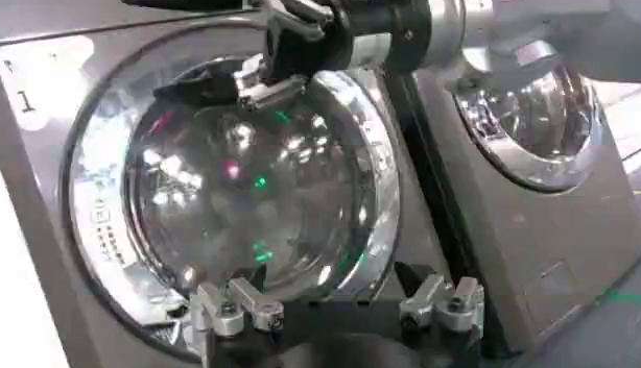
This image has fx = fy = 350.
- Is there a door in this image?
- Yep.
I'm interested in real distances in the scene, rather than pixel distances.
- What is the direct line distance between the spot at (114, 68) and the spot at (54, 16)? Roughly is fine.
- 10 cm.
